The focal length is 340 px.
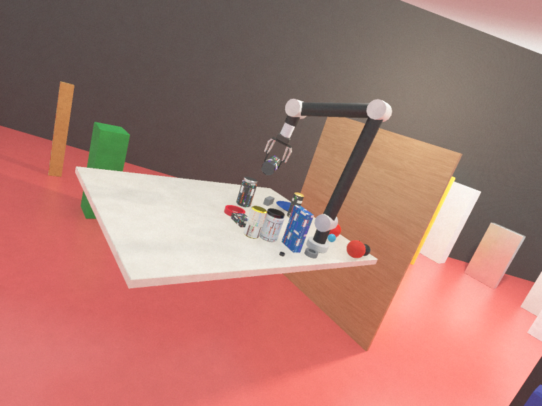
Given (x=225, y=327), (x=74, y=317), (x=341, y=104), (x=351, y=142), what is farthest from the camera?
(x=351, y=142)

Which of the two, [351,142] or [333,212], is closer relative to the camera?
[333,212]

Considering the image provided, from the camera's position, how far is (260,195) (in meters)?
2.018

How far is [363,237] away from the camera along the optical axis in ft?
6.682

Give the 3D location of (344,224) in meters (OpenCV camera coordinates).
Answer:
(0.462, 0.139, 2.149)

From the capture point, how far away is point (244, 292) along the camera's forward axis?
216.3cm

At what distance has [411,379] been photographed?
187.0 cm

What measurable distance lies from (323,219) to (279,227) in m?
0.192

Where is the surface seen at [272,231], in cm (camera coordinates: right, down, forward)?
(0.4, 11.7, 139.1)

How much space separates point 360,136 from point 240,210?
0.641m

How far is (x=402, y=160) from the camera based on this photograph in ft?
6.144

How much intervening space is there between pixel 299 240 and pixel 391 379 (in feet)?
3.441

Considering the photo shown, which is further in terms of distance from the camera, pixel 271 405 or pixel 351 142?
pixel 351 142

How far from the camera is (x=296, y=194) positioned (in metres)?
1.760

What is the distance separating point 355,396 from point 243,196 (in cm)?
109.7

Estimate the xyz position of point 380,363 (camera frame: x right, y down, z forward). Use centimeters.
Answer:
(61.5, 90.0, 191.9)

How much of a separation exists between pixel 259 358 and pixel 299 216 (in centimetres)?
77.7

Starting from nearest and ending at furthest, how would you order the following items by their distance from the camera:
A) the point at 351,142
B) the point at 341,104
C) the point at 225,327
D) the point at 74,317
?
1. the point at 341,104
2. the point at 74,317
3. the point at 225,327
4. the point at 351,142

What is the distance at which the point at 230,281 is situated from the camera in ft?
7.344

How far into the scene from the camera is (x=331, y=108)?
1381mm

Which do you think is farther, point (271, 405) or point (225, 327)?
point (225, 327)

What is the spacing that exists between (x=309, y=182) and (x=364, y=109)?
1110 millimetres

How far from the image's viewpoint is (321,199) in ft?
7.576
